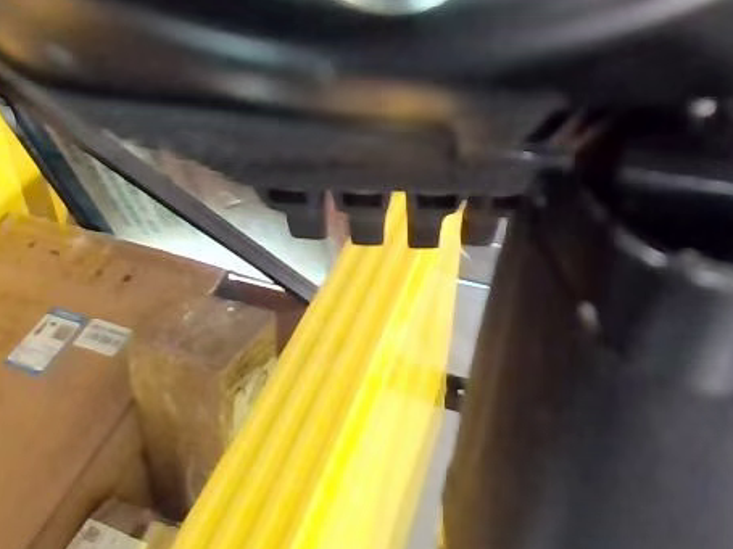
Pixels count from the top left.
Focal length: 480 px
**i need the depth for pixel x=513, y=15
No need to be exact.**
Depth: 4 centimetres.

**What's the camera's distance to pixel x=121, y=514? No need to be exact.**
It's about 38 centimetres away.

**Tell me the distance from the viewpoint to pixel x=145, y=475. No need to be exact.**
I'd estimate 44 centimetres.

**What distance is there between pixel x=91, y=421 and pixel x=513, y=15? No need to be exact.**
46 centimetres

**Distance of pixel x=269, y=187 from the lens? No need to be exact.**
The camera is 8 centimetres from pixel x=269, y=187.

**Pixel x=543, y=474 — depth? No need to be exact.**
That's 6 centimetres.

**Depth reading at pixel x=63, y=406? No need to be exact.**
Roughly 42 centimetres from the viewpoint.

